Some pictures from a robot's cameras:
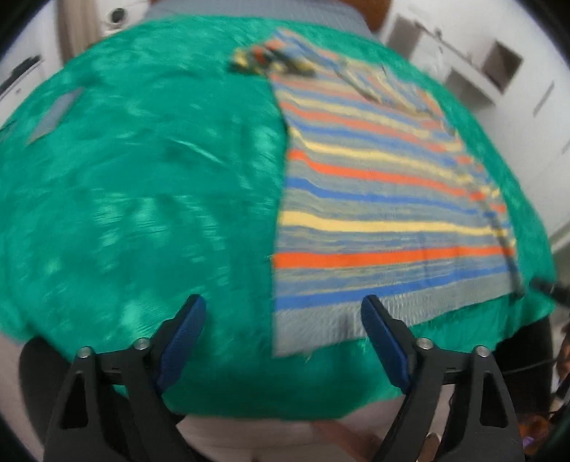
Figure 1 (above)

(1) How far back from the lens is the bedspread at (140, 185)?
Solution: 0.15 m
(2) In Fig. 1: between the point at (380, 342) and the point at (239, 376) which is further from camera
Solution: the point at (239, 376)
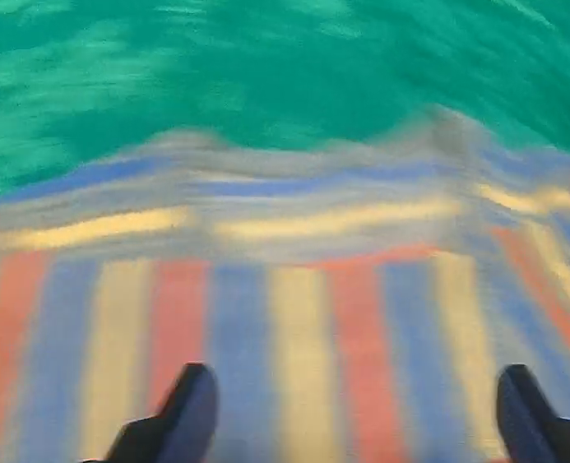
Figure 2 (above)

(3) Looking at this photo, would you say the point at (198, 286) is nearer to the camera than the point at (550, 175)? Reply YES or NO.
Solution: YES
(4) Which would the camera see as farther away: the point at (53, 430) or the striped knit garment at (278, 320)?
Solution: the striped knit garment at (278, 320)
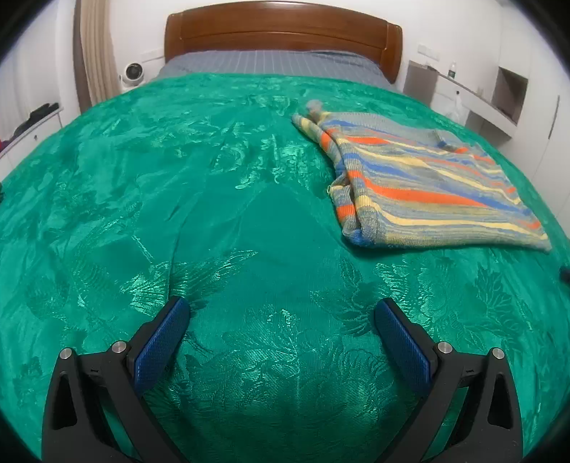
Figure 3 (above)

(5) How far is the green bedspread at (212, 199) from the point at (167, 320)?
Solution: 0.09 m
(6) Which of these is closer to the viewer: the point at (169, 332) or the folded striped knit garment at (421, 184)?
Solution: the point at (169, 332)
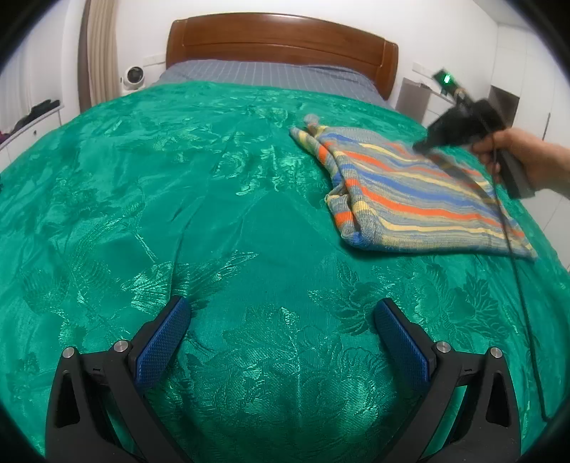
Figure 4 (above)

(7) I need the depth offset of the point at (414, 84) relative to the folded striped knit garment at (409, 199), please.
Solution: 1.11 m
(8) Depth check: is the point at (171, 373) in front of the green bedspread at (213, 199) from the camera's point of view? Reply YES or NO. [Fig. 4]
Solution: YES
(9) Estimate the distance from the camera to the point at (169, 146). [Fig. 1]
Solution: 0.17 m
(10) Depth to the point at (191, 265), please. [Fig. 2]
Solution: 0.22 m
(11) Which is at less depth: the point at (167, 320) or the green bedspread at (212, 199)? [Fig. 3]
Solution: the point at (167, 320)
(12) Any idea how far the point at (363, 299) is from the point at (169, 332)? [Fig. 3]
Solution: 0.09 m
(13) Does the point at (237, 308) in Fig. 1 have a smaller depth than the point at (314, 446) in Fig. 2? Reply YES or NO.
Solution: YES
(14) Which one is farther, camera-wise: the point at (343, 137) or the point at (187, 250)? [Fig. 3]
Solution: the point at (343, 137)
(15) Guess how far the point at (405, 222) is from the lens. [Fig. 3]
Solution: 0.13 m
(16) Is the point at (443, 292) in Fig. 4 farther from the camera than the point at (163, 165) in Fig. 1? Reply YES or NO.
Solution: NO
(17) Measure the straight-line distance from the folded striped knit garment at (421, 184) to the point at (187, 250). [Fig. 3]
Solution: 0.17 m
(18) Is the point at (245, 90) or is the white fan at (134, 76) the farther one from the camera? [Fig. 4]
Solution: the white fan at (134, 76)
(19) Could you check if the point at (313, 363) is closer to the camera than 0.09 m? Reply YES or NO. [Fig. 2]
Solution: NO
